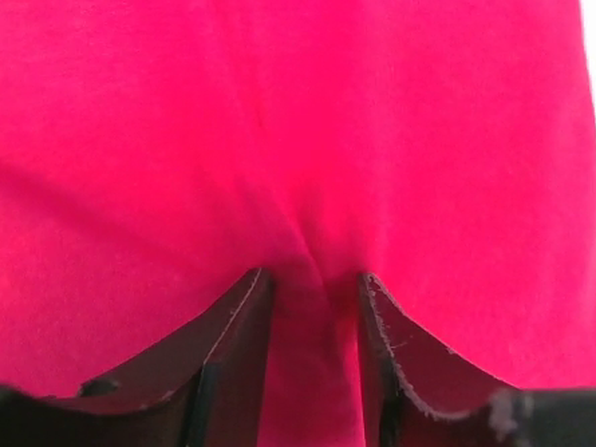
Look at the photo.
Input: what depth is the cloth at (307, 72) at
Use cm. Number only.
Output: 13.9
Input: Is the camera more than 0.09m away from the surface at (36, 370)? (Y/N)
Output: Y.
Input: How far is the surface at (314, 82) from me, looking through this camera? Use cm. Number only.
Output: 14.0
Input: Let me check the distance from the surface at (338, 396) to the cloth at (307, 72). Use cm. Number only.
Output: 9.4
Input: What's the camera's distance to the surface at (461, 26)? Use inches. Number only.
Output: 5.7
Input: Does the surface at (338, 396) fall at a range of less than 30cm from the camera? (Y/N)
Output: Y.
